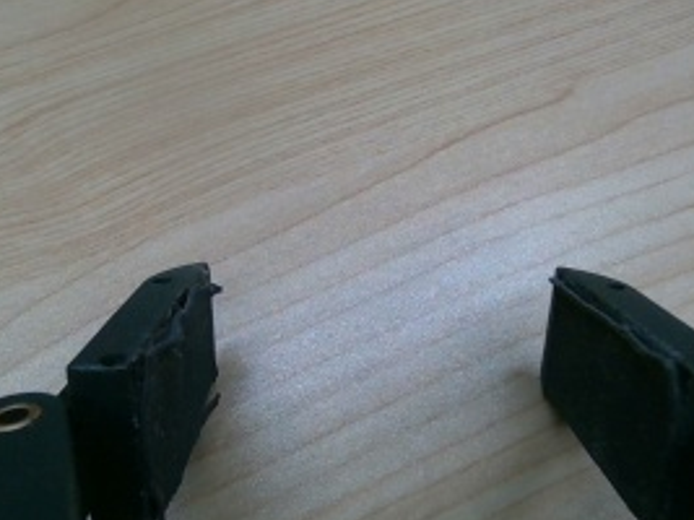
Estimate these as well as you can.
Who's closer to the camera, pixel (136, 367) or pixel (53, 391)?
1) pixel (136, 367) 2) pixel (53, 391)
1)
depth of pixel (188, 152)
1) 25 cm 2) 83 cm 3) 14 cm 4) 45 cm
3)
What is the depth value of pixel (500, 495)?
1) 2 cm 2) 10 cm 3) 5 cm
2)
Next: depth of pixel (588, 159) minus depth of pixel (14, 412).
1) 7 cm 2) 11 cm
1)
